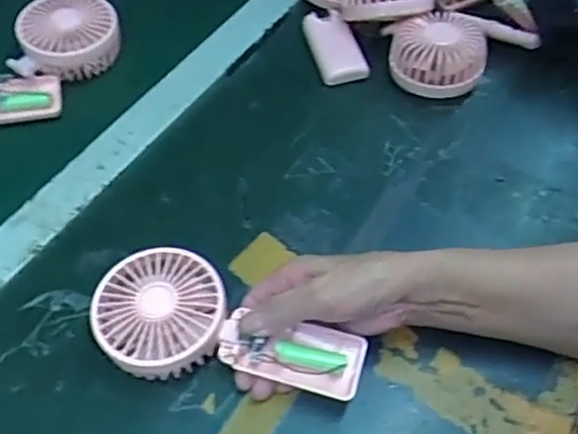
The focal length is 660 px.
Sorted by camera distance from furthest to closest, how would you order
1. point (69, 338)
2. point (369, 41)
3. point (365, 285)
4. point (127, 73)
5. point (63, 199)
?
point (127, 73)
point (369, 41)
point (63, 199)
point (69, 338)
point (365, 285)

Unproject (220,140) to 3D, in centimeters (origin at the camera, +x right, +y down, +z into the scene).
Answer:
(-6.0, -6.7, 57.7)

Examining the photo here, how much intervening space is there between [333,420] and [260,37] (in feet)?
1.290

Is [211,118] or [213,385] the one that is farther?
[211,118]

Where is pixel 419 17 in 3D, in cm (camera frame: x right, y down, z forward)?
(12.3, -18.8, 62.2)

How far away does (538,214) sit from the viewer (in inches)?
21.86

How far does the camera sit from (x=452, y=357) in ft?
1.546

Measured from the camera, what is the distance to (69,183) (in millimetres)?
552

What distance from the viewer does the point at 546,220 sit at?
55.4 centimetres

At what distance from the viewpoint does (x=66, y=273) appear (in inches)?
20.01

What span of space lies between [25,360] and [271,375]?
176 millimetres

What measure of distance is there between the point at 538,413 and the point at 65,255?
0.367 meters

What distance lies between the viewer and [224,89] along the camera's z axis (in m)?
0.615

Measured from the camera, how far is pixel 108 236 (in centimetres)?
52.4

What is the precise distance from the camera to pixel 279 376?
0.436 meters

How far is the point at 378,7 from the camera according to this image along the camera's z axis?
61.2 centimetres

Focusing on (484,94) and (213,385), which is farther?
(484,94)

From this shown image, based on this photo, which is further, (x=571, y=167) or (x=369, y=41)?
(x=369, y=41)

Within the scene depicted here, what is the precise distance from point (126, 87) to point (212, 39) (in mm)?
180

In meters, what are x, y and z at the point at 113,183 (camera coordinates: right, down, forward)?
(-0.146, -0.028, 0.553)

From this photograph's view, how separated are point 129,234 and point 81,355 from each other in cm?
10.5

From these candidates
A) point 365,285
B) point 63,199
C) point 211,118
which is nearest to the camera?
point 365,285

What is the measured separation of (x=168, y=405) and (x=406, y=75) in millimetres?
371
